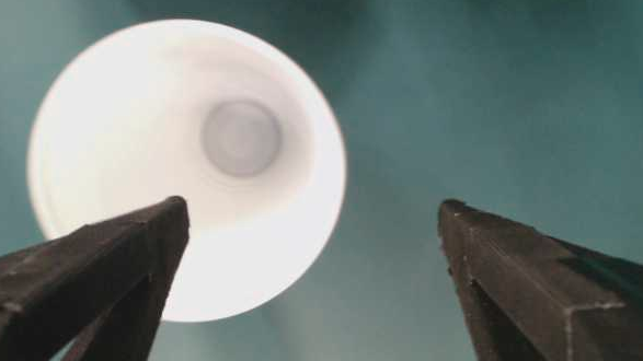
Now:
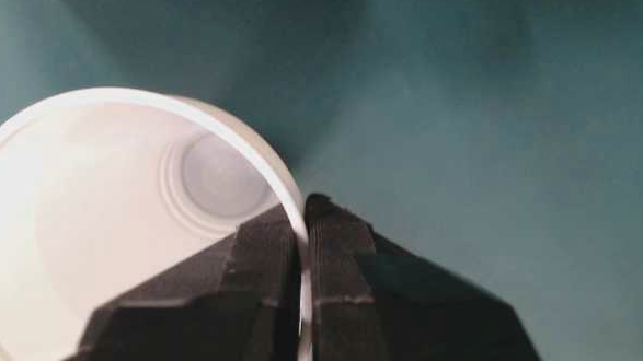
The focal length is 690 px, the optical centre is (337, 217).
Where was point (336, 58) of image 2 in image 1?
[342, 46]
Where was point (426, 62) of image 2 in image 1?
[417, 53]
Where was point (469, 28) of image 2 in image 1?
[454, 27]
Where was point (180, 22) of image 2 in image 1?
[213, 8]
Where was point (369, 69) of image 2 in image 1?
[369, 56]
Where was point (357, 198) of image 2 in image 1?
[353, 168]
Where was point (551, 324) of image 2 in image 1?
hidden
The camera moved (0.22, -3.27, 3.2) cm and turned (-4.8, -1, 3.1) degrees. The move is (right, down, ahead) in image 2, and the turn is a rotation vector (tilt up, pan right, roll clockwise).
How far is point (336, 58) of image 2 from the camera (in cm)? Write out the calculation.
Same point in image 1: (342, 46)
Lens distortion: small
Corrected for the turn = (342, 46) rotated by (4.8, 1, -3.1) degrees = (343, -17)
Parallax in y = -17 - 58 = -75 px
Pixels from centre = -17 - 217 = -234 px
Depth = (focal length * move down - pixels from centre * move ahead) / parallax = (690 * (-3.27) - (-234) * 3.2) / (-75) = (-2256.3 - (-748.8)) / (-75) = -1507.5 / (-75) = 20.1 cm
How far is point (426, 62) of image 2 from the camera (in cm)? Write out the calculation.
Same point in image 1: (417, 53)
Lens distortion: small
Corrected for the turn = (417, 53) rotated by (4.8, 1, -3.1) degrees = (420, -14)
Parallax in y = -14 - 62 = -76 px
Pixels from centre = -14 - 217 = -231 px
Depth = (focal length * move down - pixels from centre * move ahead) / parallax = (690 * (-3.27) - (-231) * 3.2) / (-76) = (-2256.3 - (-739.2)) / (-76) = -1517.1 / (-76) = 20.0 cm
